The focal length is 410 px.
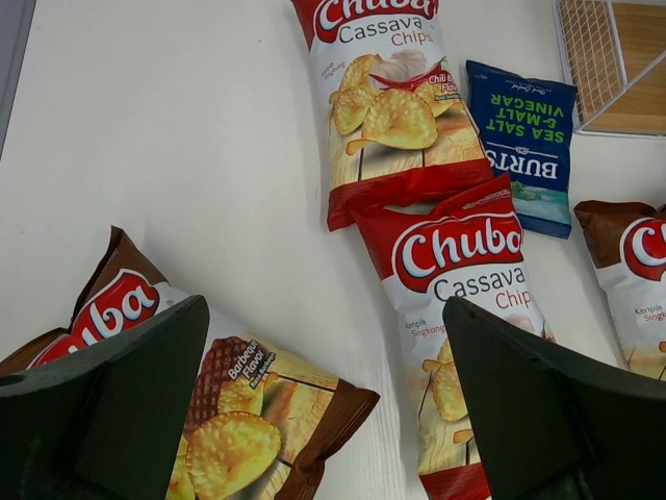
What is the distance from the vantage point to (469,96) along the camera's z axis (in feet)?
1.59

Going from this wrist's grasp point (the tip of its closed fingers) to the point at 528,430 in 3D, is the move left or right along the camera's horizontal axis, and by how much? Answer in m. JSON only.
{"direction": "right", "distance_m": 0.045}

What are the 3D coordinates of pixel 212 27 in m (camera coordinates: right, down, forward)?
(-0.148, -0.275, 0.488)

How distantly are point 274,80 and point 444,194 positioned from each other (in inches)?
9.48

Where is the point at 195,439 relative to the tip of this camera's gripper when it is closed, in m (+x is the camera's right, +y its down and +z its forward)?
(-0.102, 0.118, 0.150)

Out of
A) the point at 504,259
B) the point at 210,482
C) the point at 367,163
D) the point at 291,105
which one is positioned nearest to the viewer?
the point at 210,482

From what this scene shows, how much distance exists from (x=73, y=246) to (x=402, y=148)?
34.0 cm

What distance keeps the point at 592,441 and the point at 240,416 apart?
28.5cm

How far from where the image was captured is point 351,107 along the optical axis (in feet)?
1.28

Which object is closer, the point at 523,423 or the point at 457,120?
the point at 523,423

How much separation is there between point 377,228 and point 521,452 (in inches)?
11.11

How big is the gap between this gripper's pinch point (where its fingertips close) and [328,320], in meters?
0.26

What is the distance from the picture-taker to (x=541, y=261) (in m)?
0.43

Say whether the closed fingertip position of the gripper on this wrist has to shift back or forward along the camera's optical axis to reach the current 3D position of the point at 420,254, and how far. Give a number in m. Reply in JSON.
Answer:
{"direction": "forward", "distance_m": 0.196}

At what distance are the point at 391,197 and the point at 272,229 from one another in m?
0.13

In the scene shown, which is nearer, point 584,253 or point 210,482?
point 210,482

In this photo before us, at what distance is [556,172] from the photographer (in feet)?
1.41

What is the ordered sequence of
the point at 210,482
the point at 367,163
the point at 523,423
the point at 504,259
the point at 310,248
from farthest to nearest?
the point at 310,248
the point at 367,163
the point at 504,259
the point at 210,482
the point at 523,423

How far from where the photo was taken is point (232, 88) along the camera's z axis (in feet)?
1.53

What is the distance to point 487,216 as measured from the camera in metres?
0.36

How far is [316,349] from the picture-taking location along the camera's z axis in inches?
15.45

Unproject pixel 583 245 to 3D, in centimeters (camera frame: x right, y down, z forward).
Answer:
(27.4, -1.0, 44.4)

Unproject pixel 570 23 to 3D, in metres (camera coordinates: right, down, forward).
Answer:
(0.304, -0.297, 0.517)

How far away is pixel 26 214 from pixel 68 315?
4.65 inches

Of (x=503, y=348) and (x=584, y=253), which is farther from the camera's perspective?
(x=584, y=253)

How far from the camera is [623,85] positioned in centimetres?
40.9

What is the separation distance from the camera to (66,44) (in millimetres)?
467
